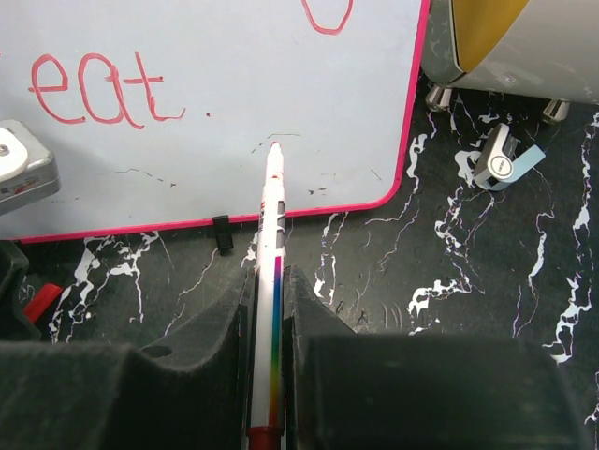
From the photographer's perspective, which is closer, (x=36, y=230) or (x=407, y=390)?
(x=407, y=390)

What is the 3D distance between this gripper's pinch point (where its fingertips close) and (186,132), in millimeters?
177

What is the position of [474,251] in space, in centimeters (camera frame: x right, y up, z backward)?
(16.4, -2.5, -38.2)

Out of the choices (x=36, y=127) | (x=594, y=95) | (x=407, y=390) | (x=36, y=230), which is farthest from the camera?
(x=594, y=95)

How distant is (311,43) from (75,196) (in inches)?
8.00

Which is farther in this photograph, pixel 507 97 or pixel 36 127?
pixel 507 97

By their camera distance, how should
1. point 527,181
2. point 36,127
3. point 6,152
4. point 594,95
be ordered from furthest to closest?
point 527,181
point 594,95
point 36,127
point 6,152

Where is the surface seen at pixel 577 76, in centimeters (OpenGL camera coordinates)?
(21.5, 11.5, -31.6)

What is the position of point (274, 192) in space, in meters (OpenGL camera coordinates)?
(-0.010, 0.013, -0.164)

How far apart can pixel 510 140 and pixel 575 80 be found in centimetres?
8.4

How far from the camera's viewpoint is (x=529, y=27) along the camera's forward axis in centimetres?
27.3

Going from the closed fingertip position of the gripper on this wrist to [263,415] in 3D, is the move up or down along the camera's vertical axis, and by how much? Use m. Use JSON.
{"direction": "down", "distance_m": 0.029}

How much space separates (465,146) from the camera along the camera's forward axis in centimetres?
41.5

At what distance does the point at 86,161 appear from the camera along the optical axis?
0.29m

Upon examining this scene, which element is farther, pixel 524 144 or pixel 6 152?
pixel 524 144

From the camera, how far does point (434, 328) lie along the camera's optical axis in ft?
1.17

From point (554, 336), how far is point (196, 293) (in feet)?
1.05

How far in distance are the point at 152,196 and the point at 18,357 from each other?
295 millimetres

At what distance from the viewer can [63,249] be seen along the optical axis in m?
0.34

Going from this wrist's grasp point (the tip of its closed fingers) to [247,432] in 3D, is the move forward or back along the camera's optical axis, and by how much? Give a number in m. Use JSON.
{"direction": "back", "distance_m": 0.048}

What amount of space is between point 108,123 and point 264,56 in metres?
0.12

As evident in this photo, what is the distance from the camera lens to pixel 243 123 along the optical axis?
29.2 centimetres

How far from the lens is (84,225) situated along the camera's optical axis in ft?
1.03

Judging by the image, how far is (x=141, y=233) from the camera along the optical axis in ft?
1.16

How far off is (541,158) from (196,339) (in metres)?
0.41

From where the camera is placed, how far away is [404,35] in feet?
0.91

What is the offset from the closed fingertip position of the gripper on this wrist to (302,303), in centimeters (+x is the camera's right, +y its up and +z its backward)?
(1.2, -0.1, 4.2)
